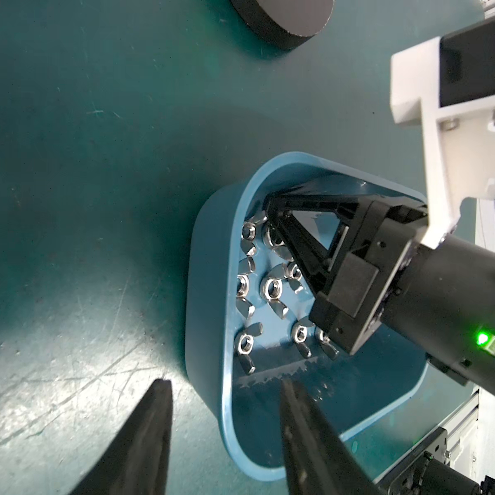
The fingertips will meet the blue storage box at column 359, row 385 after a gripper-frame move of 109 mm to the right, 117 mm down and 93 mm forward.
